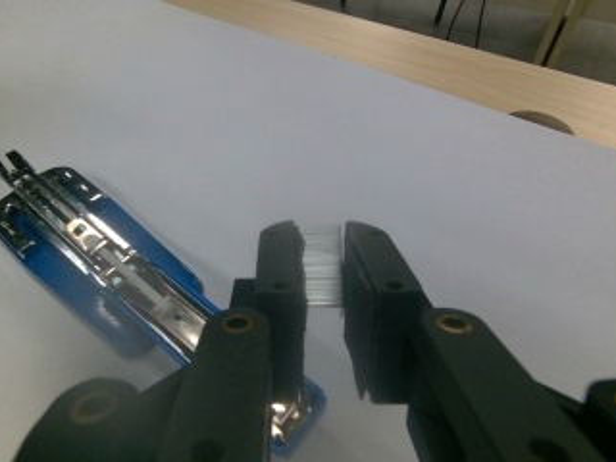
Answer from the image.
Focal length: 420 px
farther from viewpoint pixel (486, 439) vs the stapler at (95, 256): stapler at (95, 256)
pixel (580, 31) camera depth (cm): 140.3
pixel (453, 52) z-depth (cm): 36.4
